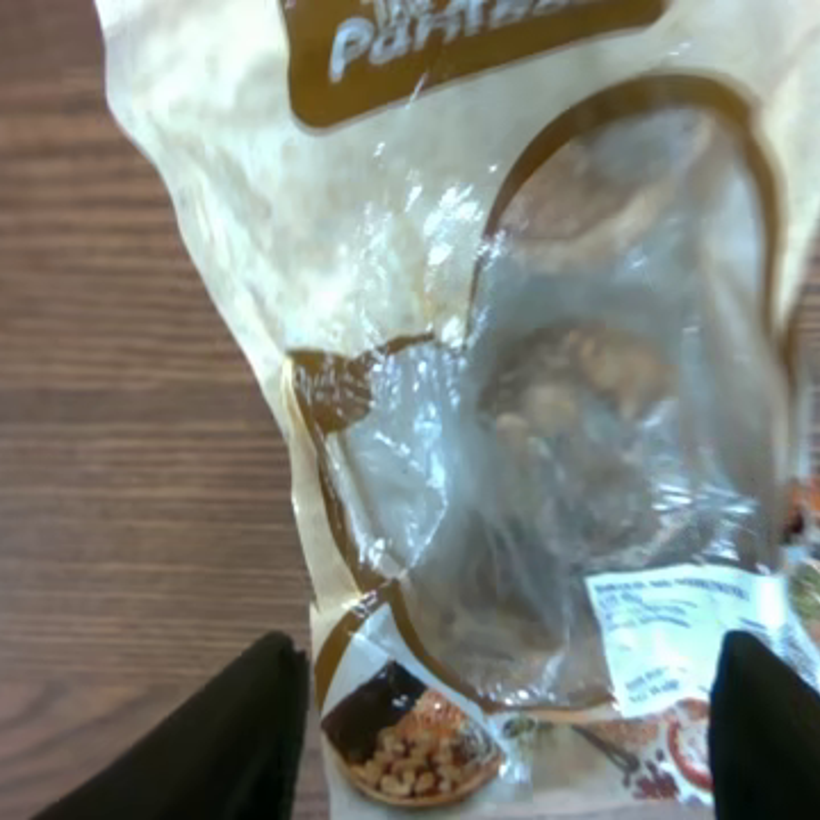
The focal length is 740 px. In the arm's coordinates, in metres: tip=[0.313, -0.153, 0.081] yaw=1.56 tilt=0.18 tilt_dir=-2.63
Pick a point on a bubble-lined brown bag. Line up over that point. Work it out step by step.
Bubble-lined brown bag: pixel (499, 185)
Going straight down, the gripper lands at: (528, 442)
Error right in the picture ≈ -0.006 m
Error up in the picture ≈ 0.060 m
Picture right, in the arm's axes = (cos(yaw), sin(yaw)) = (cos(1.56), sin(1.56)) = (0.011, 1.000)
Picture up, in the arm's axes = (-sin(yaw), cos(yaw)) = (-1.000, 0.011)
Move = error right * picture right + error up * picture up = -0.006 * (0.011, 1.000) + 0.060 * (-1.000, 0.011) = (-0.060, -0.005) m
New position = tip + move = (0.313, -0.153) + (-0.060, -0.005) = (0.253, -0.158) m
Length of the move = sqrt((-0.060)^2 + (-0.005)^2) = 0.060 m
Lined up before moving (within 0.02 m)? 0.060 >= 0.02, so no
